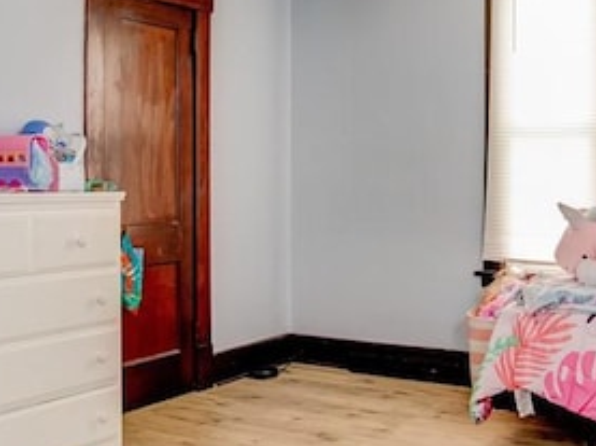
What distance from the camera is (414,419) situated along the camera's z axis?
434 centimetres

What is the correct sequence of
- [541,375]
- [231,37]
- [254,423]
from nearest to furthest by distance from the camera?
[541,375]
[254,423]
[231,37]

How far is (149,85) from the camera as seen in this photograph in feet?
15.3

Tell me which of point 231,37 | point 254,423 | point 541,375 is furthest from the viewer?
point 231,37

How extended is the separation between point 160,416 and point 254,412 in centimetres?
47

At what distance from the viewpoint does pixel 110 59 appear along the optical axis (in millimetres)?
4451

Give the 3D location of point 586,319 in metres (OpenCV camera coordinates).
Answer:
(1.21, 0.41, 3.56)

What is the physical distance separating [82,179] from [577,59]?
264 centimetres

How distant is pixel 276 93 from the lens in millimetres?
5592

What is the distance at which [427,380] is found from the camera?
16.9ft

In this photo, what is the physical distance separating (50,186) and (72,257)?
31 centimetres

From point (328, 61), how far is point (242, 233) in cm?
122

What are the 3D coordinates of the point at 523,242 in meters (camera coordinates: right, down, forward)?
(1.28, 0.11, 4.82)

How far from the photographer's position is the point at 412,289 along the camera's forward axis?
17.3 ft

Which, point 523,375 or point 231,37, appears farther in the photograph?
point 231,37

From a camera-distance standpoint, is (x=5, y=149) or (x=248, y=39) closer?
(x=5, y=149)

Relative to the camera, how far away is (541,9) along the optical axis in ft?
15.4

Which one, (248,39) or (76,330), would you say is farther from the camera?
(248,39)

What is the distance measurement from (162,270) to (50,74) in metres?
1.24

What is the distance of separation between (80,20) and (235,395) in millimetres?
2122

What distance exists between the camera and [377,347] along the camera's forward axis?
17.7 ft

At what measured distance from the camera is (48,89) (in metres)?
4.12

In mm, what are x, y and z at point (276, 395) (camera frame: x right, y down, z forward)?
(-108, 942, 4841)
